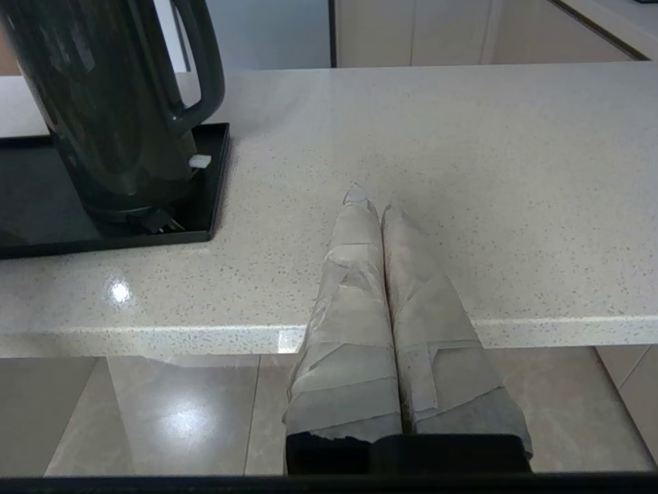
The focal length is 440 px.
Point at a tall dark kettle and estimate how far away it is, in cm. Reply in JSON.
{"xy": [88, 43], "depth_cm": 35.9}
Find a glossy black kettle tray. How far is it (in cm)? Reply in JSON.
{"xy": [33, 221], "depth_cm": 45.5}
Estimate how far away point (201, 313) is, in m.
0.369
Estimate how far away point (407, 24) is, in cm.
171.8
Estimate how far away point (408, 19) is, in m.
1.706
